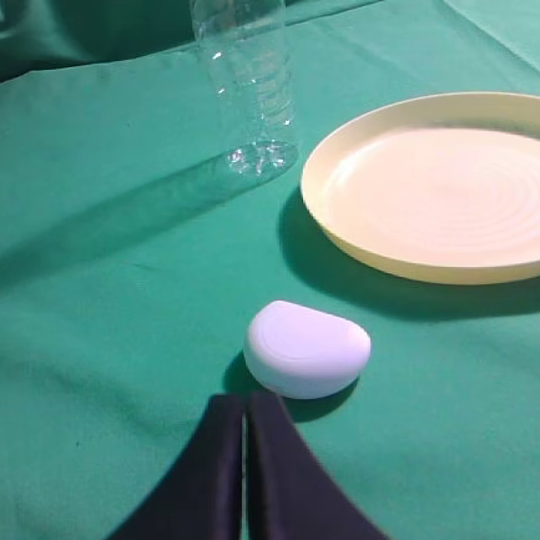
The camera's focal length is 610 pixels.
Question: Lateral offset direction of the plate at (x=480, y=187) relative to the TCP: left or right?
Answer: right

Question: How far away does the plate sit from the point where this was shot?
Answer: 37.0 centimetres

